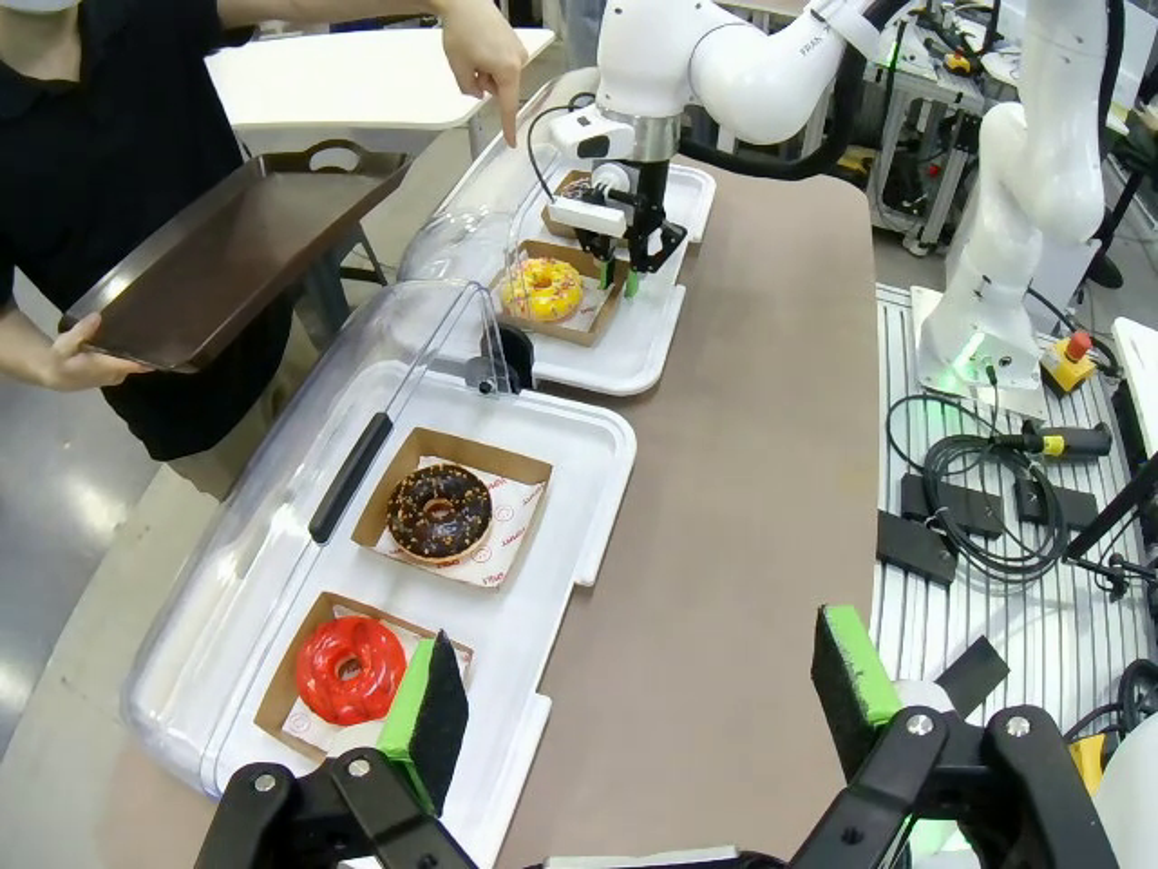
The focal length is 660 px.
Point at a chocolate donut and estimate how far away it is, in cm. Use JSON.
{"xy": [440, 507], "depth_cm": 55.8}
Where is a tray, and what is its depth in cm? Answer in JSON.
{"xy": [283, 207], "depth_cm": 54.3}
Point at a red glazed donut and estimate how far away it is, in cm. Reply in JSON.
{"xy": [351, 665], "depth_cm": 47.9}
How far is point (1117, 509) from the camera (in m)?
0.532
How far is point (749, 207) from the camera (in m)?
0.884
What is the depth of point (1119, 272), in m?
2.207
